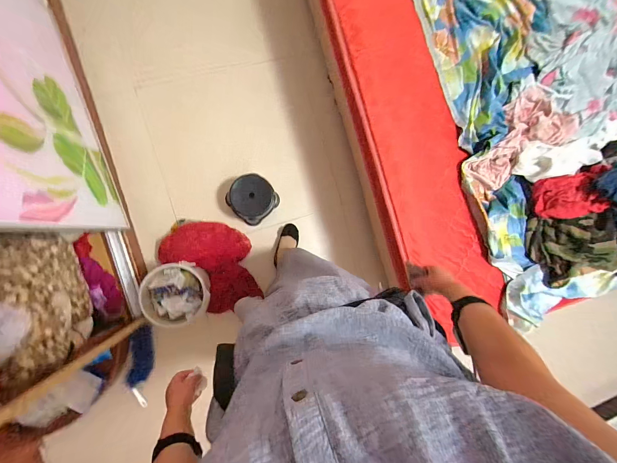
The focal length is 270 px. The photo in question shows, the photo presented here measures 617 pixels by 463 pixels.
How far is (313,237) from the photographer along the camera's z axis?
136.7cm

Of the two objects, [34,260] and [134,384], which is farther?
[134,384]

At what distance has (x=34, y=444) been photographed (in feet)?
3.425

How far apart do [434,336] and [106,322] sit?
47.67 inches

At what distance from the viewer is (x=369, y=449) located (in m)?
0.177

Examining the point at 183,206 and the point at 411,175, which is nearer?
the point at 411,175

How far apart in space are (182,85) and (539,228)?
152.9cm

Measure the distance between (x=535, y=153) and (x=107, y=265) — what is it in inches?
64.72

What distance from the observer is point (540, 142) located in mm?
916

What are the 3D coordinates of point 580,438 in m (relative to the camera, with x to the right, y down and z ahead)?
(0.170, 0.130, 0.171)

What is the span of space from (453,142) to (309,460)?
105.1 centimetres

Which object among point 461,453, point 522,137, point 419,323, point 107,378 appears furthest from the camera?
point 107,378

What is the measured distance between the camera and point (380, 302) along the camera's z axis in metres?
0.440

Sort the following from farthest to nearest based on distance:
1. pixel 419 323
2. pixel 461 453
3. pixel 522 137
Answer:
1. pixel 522 137
2. pixel 419 323
3. pixel 461 453

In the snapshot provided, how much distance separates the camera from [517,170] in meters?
0.947

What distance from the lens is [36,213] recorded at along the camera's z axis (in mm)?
709

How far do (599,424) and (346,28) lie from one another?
1103 mm

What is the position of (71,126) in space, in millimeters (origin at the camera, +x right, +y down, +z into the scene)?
(-848, -375, 981)

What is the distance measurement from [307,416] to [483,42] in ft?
4.116

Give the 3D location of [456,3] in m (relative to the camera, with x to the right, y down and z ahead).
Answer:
(0.509, -0.782, 0.942)

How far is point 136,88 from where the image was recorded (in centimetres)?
122.8

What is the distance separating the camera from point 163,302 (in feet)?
3.359

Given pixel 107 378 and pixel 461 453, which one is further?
pixel 107 378
